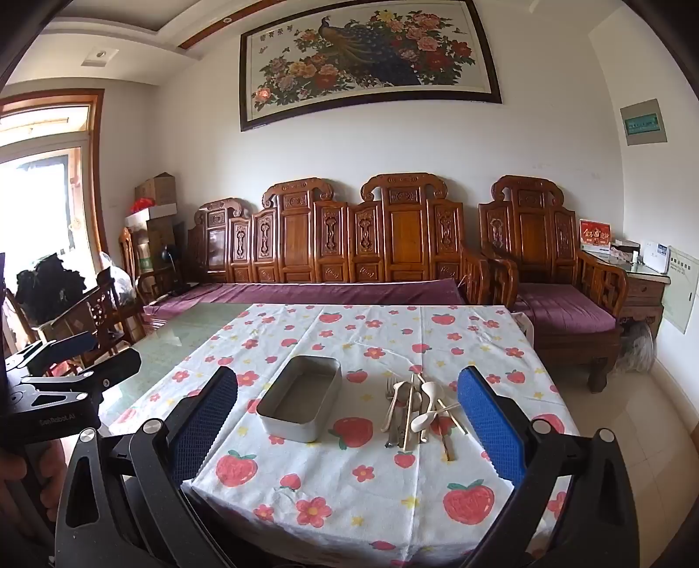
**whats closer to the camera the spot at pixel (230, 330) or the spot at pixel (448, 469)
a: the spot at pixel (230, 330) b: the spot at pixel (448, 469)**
b: the spot at pixel (448, 469)

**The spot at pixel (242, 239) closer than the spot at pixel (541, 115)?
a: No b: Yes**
a: No

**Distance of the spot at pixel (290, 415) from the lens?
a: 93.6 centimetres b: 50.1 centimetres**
b: 50.1 centimetres

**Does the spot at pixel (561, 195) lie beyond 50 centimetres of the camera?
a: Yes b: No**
a: Yes

